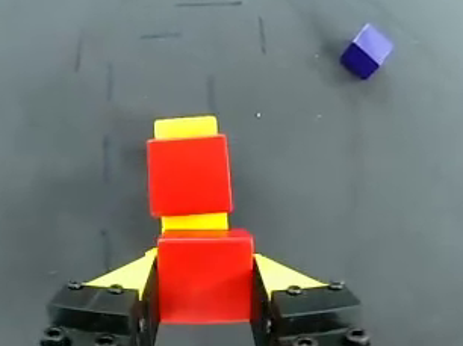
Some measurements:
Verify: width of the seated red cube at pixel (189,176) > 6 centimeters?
No
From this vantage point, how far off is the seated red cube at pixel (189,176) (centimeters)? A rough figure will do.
About 12 centimeters
